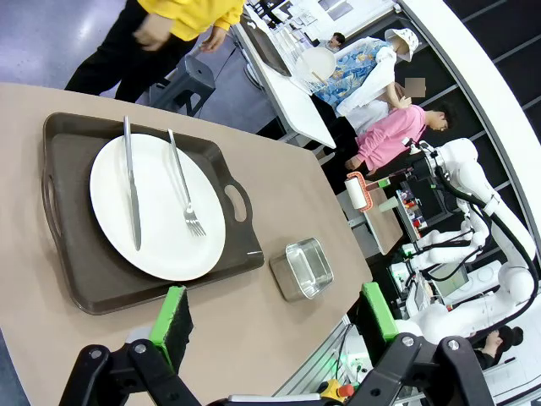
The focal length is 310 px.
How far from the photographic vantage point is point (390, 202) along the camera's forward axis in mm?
2486

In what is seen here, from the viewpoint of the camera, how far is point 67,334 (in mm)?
272

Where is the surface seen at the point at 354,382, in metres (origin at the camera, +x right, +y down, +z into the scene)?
(0.300, 0.619, 0.938)

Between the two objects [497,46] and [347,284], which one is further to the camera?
[497,46]

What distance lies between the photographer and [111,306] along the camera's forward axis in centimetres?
32.8

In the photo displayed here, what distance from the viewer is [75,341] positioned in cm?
27.6

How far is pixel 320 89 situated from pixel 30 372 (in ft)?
7.938

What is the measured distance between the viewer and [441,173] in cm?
85.4

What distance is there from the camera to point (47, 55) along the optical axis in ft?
4.207

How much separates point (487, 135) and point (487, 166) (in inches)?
15.42

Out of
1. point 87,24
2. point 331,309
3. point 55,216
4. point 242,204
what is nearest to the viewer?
point 55,216

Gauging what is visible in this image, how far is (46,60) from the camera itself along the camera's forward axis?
4.154ft

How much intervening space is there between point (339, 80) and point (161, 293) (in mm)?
2328

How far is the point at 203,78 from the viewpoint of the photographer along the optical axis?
181.4cm

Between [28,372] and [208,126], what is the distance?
0.625 m

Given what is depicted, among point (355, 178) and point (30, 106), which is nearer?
point (30, 106)

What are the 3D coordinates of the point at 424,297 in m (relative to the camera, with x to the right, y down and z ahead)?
(1.336, 0.771, 2.341)

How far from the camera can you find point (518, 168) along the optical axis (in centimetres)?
289.1

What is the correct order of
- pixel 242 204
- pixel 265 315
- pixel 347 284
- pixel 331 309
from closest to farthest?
pixel 265 315 < pixel 242 204 < pixel 331 309 < pixel 347 284

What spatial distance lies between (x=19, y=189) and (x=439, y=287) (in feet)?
10.981

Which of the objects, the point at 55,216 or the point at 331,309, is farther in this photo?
the point at 331,309

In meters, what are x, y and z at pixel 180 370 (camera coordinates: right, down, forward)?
(-0.122, 0.221, 0.367)

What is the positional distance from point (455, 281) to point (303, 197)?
8.590 ft
